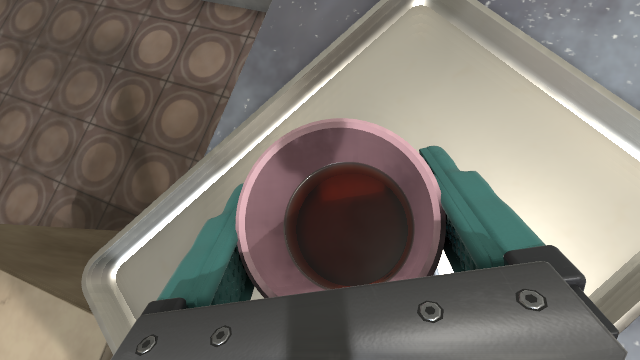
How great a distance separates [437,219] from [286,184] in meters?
0.077

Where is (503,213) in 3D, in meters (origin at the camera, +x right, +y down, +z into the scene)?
(0.055, 0.010, 0.088)

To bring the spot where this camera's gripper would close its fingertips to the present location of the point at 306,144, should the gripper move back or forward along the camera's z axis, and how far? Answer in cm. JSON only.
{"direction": "back", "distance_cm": 2.2}

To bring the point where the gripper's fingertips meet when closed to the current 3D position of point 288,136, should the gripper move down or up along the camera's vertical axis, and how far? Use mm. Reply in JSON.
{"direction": "up", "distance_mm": 22}

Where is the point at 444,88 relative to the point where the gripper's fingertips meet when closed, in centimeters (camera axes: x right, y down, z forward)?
(9.0, -7.8, 8.2)

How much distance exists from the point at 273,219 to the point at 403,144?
0.074 m

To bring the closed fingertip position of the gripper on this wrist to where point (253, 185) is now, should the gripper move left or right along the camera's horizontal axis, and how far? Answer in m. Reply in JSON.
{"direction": "left", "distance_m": 0.037}

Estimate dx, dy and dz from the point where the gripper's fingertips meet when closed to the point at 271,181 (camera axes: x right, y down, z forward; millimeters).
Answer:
(-32, -4, -18)

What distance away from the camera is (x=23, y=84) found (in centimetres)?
101.7

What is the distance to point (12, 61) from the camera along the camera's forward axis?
1053 mm

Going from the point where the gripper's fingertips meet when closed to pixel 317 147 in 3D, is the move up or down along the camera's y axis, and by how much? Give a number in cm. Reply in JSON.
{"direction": "up", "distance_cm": 2.0}

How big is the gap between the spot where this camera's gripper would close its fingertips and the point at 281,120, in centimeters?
12.5

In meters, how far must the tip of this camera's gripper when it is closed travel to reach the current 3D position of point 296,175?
0.023

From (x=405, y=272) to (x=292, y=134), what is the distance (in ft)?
0.253

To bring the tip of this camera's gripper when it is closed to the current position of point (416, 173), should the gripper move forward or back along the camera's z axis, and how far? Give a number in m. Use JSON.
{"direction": "back", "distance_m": 0.039}

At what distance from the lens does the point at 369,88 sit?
24.8 centimetres

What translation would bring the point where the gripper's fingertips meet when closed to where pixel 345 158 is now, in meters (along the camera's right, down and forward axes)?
(0.004, -0.016, 0.005)

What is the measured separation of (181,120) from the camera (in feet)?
2.821

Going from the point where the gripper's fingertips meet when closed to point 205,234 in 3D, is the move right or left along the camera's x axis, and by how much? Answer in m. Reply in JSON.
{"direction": "left", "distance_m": 0.055}

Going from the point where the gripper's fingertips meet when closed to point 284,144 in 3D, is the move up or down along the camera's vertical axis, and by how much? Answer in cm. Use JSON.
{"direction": "up", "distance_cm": 1.9}
